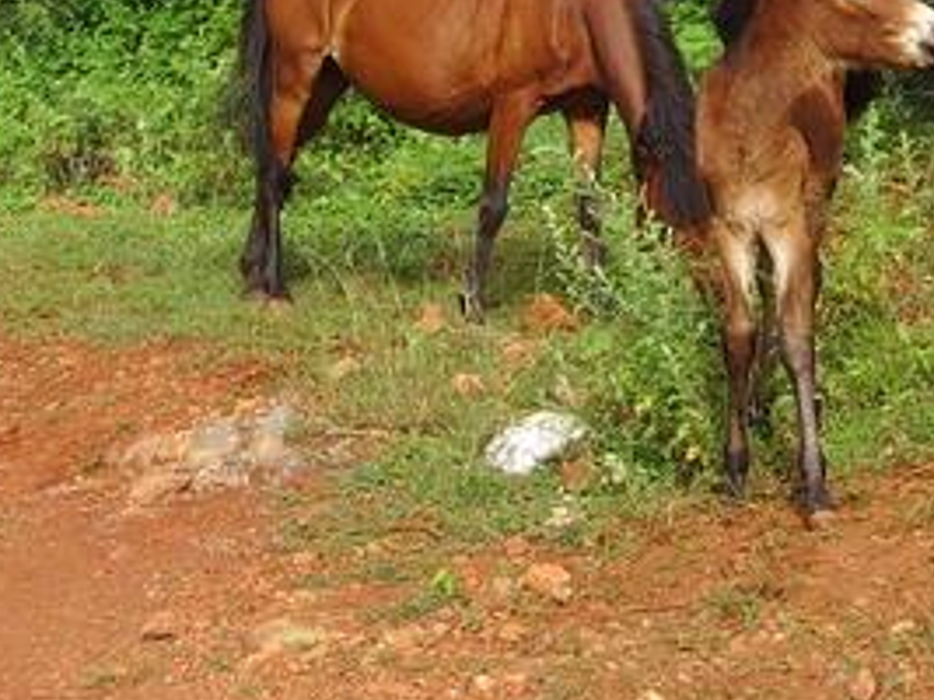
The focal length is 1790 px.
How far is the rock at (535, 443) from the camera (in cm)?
594.9
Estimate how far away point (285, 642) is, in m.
4.914
